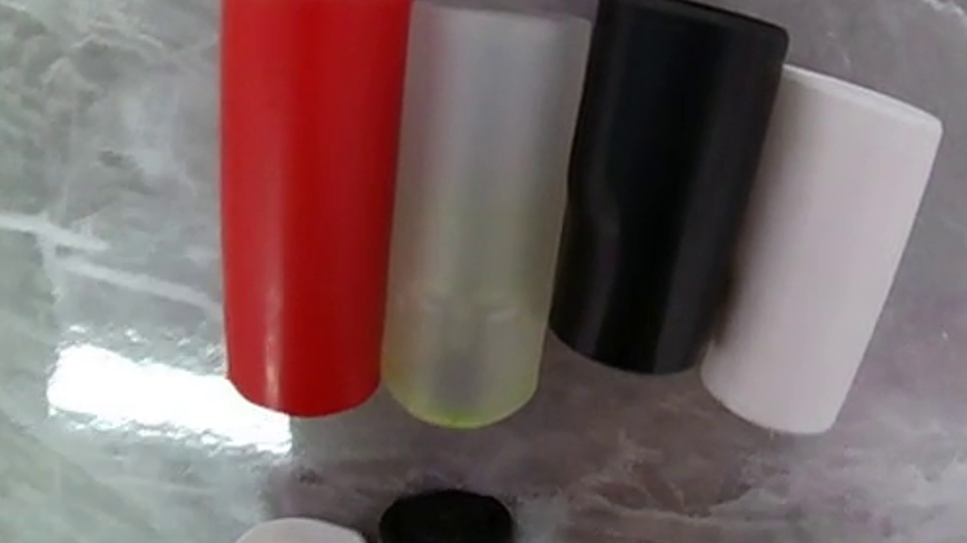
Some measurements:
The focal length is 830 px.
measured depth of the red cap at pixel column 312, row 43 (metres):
0.062
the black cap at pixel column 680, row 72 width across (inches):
0.6
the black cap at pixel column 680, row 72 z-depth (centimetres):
6.1
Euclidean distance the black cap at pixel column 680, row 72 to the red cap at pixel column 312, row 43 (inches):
1.1
